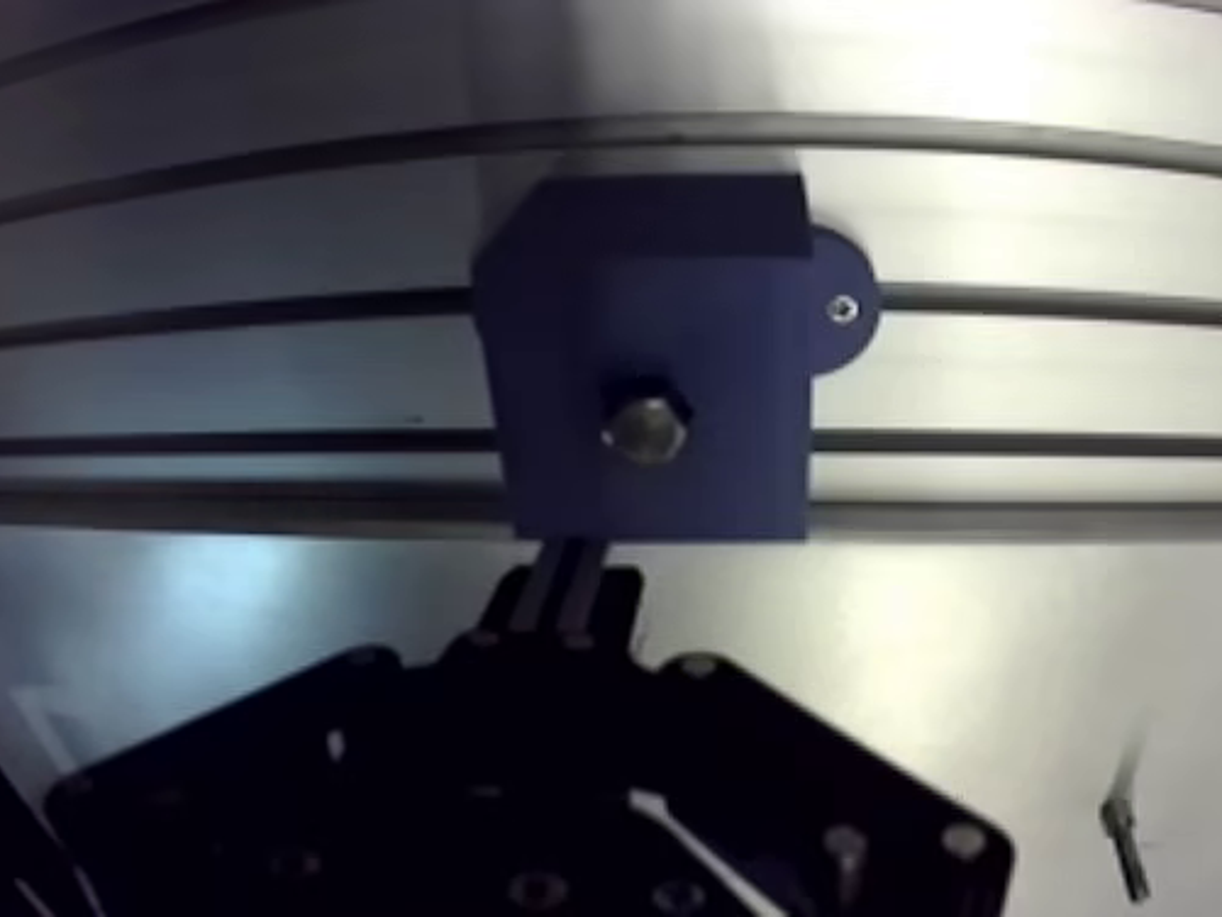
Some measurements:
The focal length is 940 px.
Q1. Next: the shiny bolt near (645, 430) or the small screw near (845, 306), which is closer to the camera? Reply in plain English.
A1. Of the shiny bolt near (645, 430) and the small screw near (845, 306), the one in front from the camera's view is the shiny bolt.

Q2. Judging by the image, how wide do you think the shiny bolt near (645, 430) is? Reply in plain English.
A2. The shiny bolt near (645, 430) is approximately 1.8 cm in width.

